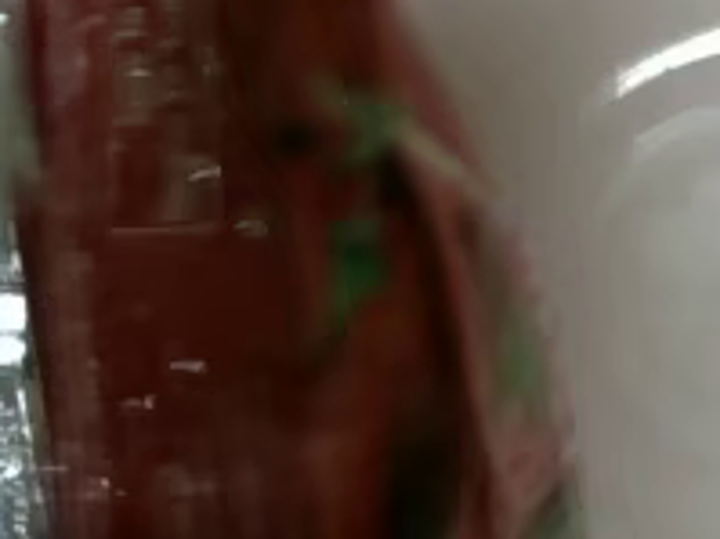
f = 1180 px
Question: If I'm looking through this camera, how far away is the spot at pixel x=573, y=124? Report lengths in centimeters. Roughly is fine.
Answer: The spot at pixel x=573, y=124 sits about 11cm away.

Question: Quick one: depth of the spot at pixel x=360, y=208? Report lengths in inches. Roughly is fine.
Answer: Roughly 4in from the viewpoint.

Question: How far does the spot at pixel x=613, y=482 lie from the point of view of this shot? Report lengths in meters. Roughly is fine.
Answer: Approximately 0.11m.

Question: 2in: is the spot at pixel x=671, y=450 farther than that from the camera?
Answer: yes

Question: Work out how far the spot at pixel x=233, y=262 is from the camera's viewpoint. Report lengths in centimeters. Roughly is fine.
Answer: The spot at pixel x=233, y=262 sits about 9cm away.

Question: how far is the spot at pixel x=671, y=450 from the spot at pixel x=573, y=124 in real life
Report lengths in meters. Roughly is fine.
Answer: 0.03m

